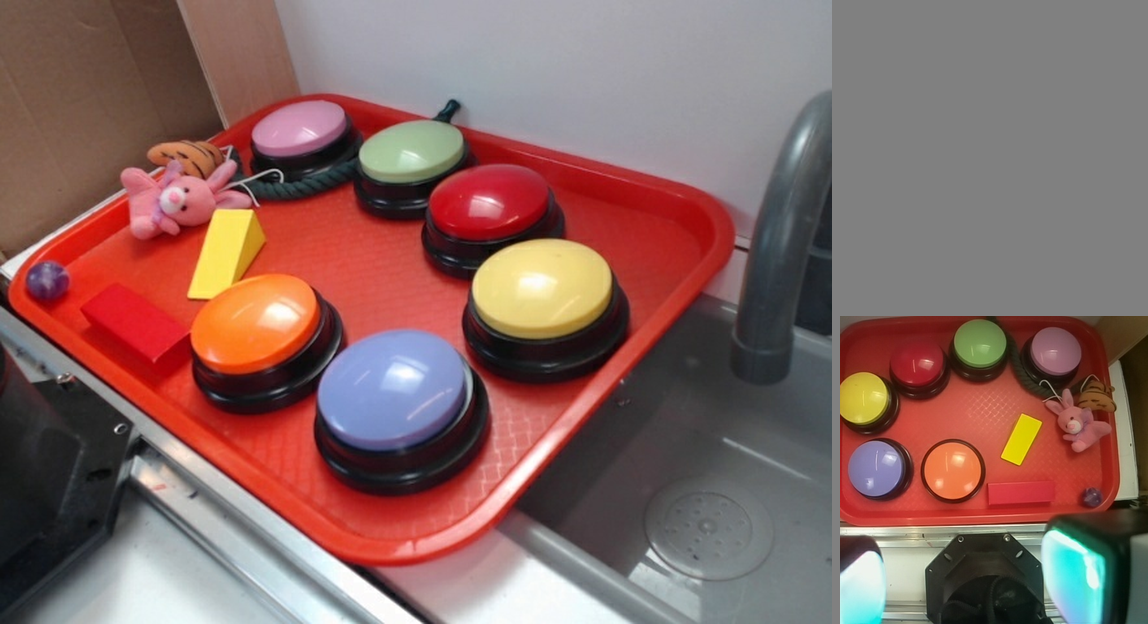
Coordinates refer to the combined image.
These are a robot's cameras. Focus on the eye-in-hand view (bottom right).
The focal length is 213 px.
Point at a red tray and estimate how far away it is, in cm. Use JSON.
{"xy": [976, 508], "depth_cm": 29.1}
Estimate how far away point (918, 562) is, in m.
0.285
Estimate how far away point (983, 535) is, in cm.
27.9
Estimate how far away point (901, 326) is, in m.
0.299
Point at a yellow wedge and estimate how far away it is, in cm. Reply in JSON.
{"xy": [1021, 439], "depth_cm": 28.4}
